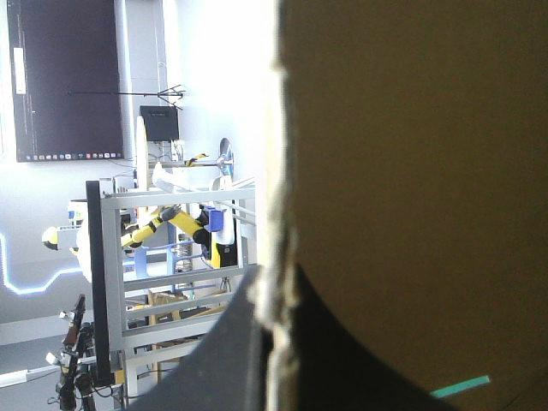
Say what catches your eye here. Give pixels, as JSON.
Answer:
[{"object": "board", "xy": [411, 171]}]

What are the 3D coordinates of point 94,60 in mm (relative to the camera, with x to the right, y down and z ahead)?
(-2029, -1429, 4919)

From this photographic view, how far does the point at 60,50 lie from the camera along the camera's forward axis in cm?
480.2

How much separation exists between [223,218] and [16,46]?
380.8 cm

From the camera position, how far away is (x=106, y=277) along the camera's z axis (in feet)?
5.456

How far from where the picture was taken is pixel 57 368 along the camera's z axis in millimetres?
1996

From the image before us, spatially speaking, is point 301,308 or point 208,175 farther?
point 208,175

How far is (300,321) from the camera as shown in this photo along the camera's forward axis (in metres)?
0.085

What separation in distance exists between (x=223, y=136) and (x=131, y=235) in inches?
42.18

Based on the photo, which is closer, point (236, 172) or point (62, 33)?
point (236, 172)

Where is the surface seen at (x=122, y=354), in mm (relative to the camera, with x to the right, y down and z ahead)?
(-627, 717, 1802)

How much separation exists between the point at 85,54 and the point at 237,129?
273.6 cm

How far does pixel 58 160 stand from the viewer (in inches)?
190.25

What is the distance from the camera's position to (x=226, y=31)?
337.5cm

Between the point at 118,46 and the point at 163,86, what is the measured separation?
66.3 cm

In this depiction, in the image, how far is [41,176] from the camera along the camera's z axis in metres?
4.772

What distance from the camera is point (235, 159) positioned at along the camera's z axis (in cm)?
324.8

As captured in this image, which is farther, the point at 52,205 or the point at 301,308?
the point at 52,205
